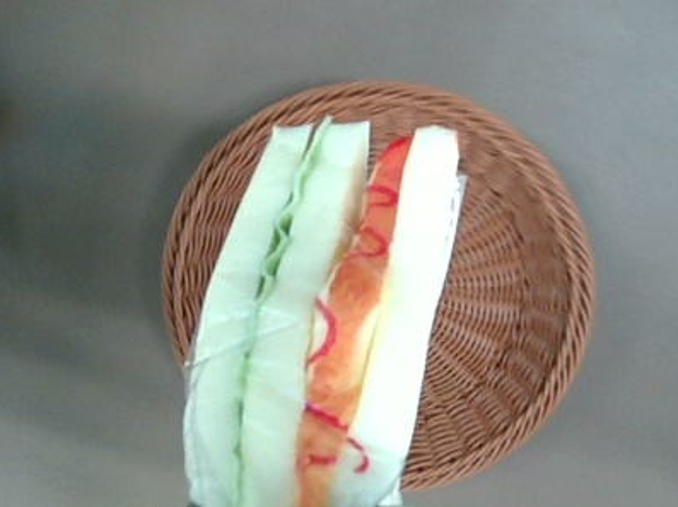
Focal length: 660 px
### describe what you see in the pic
A sandwich with green and orange-red fillings, partly in clear wrap, is in front of a round brown woven basket on a grey background.

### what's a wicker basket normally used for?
It's normally used for holding or serving things like bread or fruit.

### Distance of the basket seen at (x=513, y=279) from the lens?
approximately 18.7 inches

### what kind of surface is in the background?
It's a plain, smooth-looking grey surface.

